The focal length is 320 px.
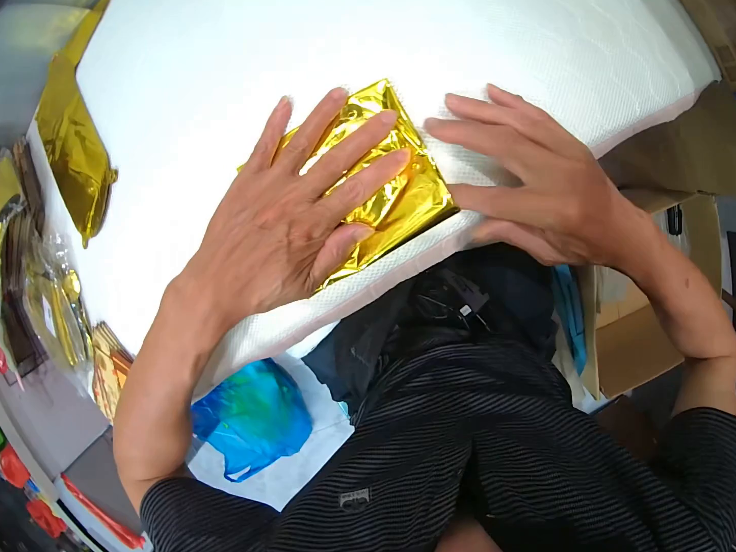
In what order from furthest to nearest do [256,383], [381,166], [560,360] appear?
[256,383] > [560,360] > [381,166]

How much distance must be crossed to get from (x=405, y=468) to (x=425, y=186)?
221 mm

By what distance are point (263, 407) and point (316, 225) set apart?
3.103 ft

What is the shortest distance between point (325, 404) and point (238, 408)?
1.088 feet

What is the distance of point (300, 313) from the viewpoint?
263 mm

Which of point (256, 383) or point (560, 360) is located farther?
point (256, 383)

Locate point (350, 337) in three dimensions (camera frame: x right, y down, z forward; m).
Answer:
(-0.025, 0.087, 0.445)

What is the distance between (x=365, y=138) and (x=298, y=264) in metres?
0.098

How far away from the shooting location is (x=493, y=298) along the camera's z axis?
40.4 centimetres

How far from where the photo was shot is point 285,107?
0.210 m

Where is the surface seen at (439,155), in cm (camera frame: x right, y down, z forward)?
(5.1, -8.8, 21.3)

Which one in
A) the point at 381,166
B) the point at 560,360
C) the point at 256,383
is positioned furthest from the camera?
the point at 256,383

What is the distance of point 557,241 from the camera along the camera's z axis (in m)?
0.183

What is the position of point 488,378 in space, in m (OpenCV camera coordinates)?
(0.130, 0.110, 0.309)

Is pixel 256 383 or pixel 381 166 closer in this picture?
pixel 381 166

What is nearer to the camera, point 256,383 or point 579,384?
point 579,384

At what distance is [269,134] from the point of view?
0.213 metres

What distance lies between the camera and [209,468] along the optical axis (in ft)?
4.057

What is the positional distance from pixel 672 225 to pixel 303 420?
4.428 ft

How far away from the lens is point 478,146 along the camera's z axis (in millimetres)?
180

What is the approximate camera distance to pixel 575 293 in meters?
0.519

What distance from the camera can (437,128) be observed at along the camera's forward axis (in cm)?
19.0

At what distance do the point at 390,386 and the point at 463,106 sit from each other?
30.4 cm
